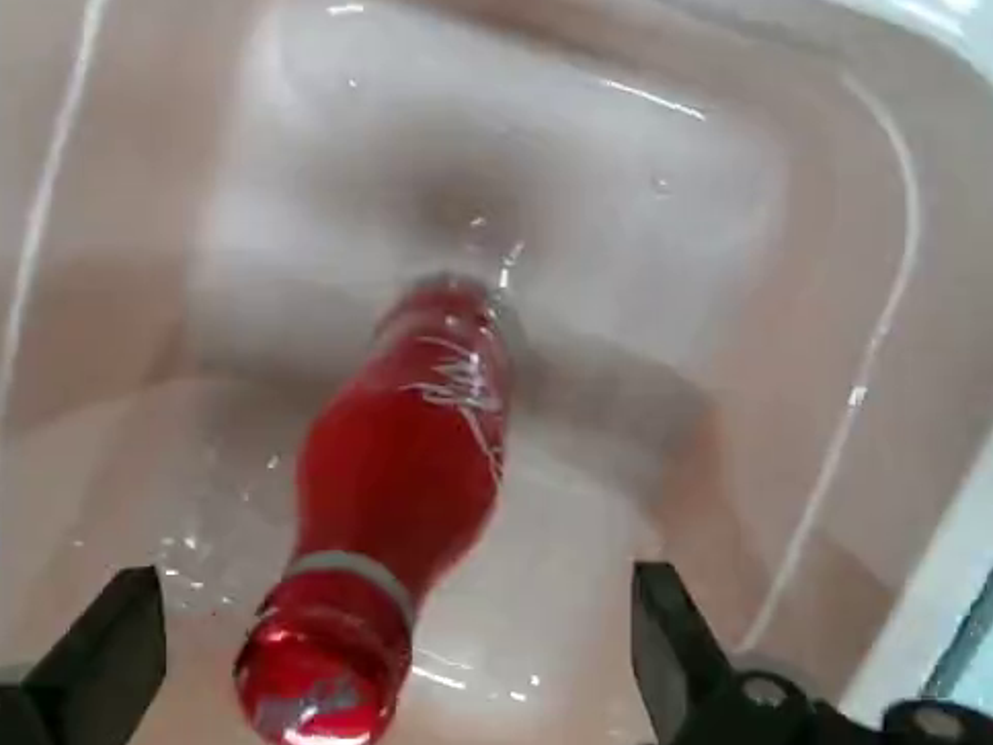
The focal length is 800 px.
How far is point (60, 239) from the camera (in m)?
0.215
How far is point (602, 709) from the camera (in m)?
0.309
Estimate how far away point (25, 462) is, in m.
0.234
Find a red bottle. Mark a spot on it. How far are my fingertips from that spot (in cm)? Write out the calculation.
Where the fingertips would meet: at (404, 569), depth ≈ 15.6 cm
Red bottle: at (401, 462), depth ≈ 17.7 cm
Forward = object depth − fingertip depth = 17.7 − 15.6 = 2.1 cm
Right of the fingertips ≈ -0.2 cm
Down from the fingertips ≈ -1.6 cm
Straight-line distance = √(forward² + right² + down²) = √(2.1² + (-0.2)² + (-1.6)²) = 2.6 cm
